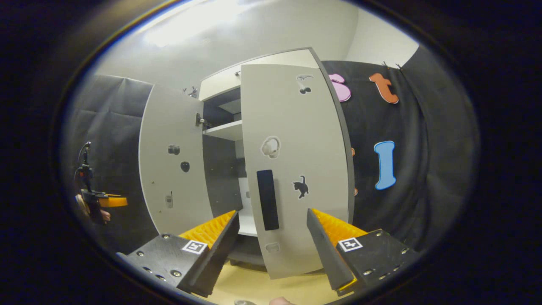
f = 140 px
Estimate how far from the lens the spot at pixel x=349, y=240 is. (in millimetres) 70 mm, roughly.
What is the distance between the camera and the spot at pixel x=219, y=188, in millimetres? The camera is 541 mm from the spot at pixel x=219, y=188.
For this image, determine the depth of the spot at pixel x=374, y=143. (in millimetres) Maybe 588 mm.
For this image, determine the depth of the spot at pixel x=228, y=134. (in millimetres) 586 mm.
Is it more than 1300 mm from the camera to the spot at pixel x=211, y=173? No
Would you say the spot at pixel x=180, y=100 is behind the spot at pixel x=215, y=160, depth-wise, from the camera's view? No
